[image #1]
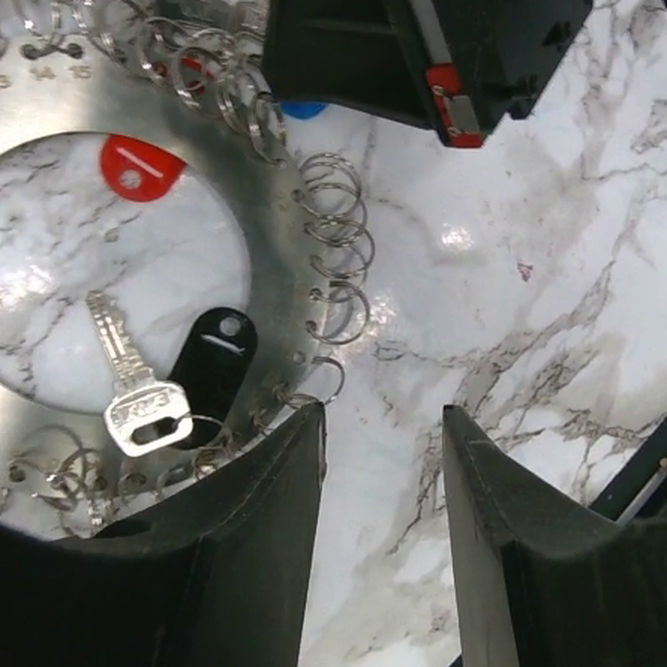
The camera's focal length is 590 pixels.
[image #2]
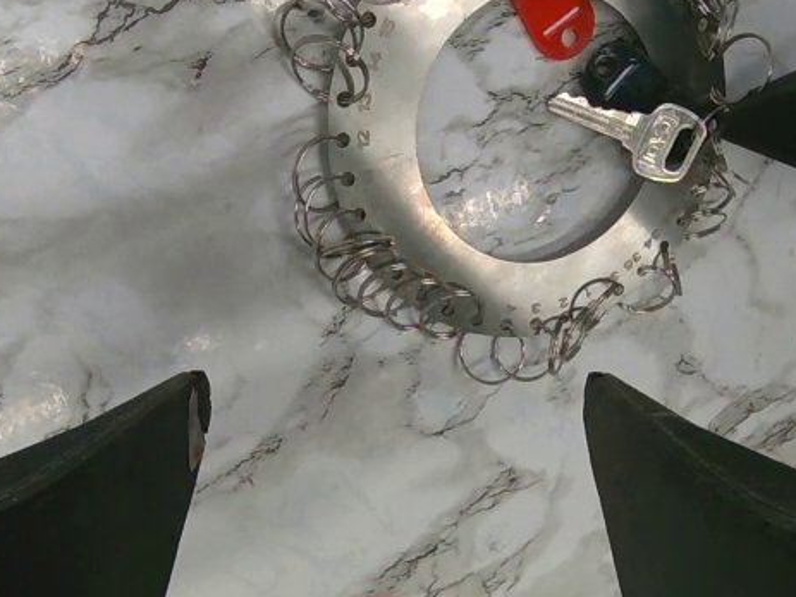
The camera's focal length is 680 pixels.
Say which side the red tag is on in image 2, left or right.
right

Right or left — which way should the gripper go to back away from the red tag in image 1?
right

